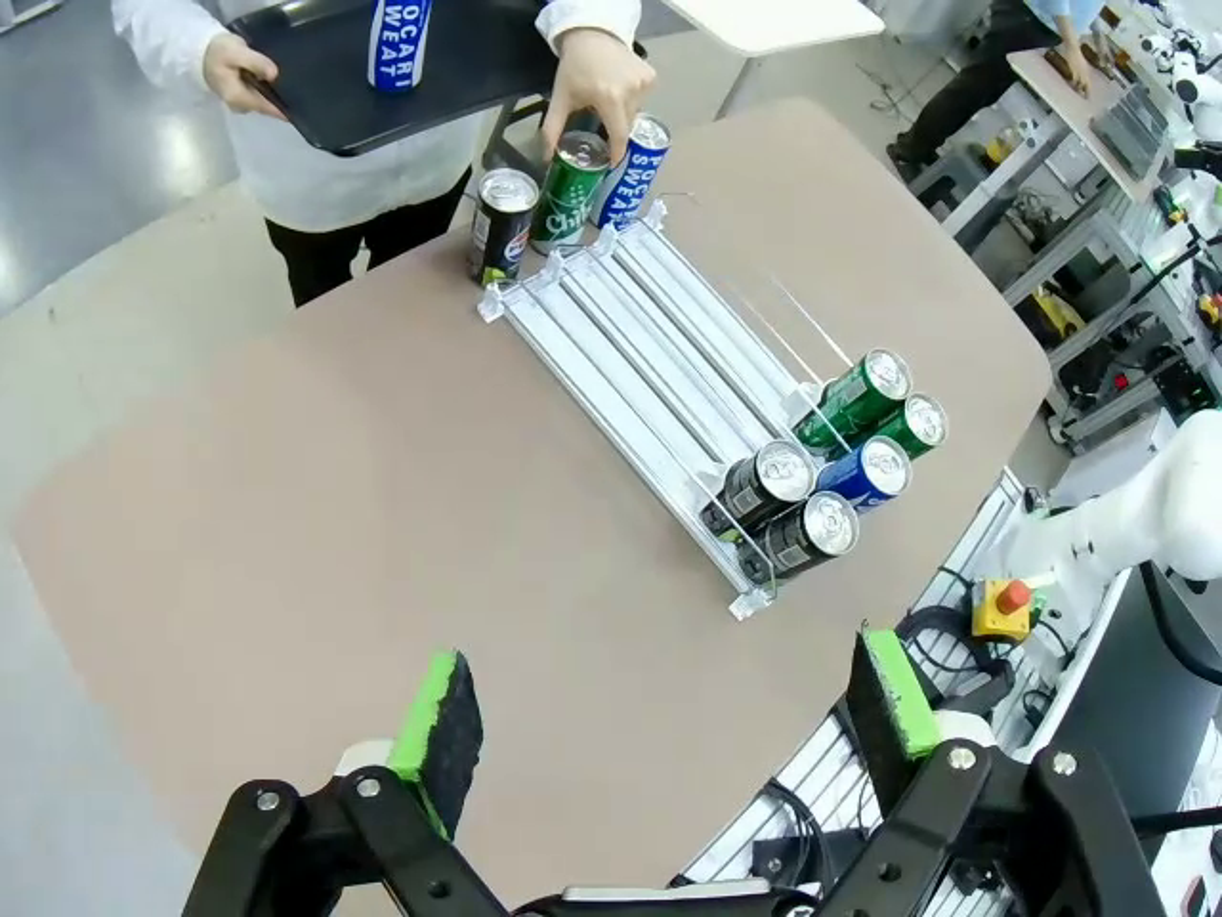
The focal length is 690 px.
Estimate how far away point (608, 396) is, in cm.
63.9
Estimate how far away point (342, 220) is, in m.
0.849
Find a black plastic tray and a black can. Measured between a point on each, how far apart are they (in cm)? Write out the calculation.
Black plastic tray: at (485, 52), depth ≈ 61.1 cm
Black can: at (770, 482), depth ≈ 51.6 cm
Gap in the image plane ≈ 50.0 cm
Depth gap = 61.1 − 51.6 = 9.5 cm
Distance = √(gap in the image plane² + depth gap²) = √(50.0² + 9.5²) = 50.9 cm
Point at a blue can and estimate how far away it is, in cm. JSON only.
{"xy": [867, 476], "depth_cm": 52.8}
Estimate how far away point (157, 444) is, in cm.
50.5
